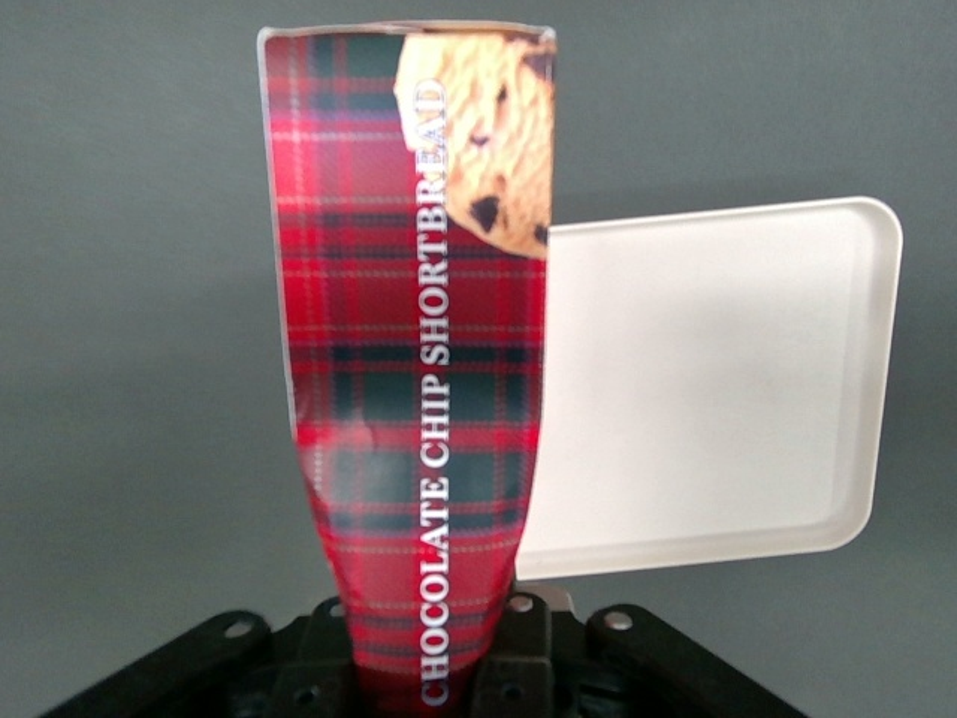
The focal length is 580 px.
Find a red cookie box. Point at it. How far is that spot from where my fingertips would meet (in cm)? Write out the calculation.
Where the fingertips would meet: pixel (439, 553), depth ≈ 16.3 cm
Red cookie box: pixel (419, 374), depth ≈ 9.2 cm
Forward = object depth − fingertip depth = 9.2 − 16.3 = -7.1 cm
Right of the fingertips ≈ 0.2 cm
Down from the fingertips ≈ -5.1 cm
Distance = √(forward² + right² + down²) = √((-7.1)² + 0.2² + (-5.1)²) = 8.7 cm
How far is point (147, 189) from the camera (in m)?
0.381
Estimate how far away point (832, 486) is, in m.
0.445
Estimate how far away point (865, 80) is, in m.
0.366
